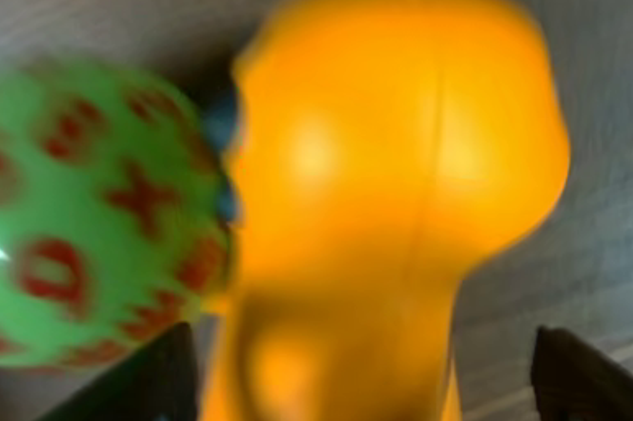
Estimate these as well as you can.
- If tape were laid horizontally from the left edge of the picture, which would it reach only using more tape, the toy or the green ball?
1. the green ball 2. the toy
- 2
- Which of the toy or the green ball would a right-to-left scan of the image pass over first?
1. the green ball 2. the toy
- 2
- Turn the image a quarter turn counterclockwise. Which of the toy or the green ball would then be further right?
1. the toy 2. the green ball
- 2
